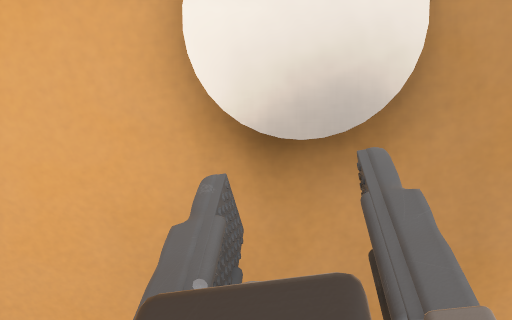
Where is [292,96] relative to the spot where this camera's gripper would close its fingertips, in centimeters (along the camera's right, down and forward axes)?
(-0.1, -3.7, 0.3)

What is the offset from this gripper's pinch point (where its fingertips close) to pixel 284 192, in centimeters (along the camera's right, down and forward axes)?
(-0.1, 0.4, 4.9)

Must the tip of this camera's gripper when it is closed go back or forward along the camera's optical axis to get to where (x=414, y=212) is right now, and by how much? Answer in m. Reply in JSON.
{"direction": "back", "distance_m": 0.049}

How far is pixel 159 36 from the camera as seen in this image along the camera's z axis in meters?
0.178

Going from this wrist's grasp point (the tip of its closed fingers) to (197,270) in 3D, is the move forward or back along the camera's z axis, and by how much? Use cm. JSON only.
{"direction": "back", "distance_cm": 4.7}

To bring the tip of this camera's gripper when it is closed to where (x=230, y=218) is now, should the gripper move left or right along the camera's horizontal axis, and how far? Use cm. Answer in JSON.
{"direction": "left", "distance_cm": 2.5}

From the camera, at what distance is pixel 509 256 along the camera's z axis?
0.213m

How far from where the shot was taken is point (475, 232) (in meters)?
0.208

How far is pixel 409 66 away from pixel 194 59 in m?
0.082

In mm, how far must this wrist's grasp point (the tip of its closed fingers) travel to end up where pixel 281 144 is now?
43

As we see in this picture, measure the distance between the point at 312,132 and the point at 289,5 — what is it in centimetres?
5.0

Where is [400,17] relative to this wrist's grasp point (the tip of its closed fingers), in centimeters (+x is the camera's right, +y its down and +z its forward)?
(3.6, -6.3, -1.1)

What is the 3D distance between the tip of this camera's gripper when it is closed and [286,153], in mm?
43

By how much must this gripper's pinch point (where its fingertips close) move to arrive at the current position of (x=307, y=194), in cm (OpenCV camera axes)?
(1.0, 0.5, 4.9)

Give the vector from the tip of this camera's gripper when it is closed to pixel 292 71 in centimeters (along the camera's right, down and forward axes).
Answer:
(-0.2, -4.6, -0.2)

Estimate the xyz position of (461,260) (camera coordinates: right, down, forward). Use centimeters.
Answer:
(10.8, 5.3, 21.6)

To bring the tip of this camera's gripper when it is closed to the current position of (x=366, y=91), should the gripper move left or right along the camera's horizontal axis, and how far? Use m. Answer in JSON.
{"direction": "right", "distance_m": 0.027}

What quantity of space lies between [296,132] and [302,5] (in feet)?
0.162

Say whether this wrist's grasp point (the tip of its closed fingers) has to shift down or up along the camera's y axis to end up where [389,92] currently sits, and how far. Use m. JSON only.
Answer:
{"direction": "up", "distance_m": 0.039}

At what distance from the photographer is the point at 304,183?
0.203m
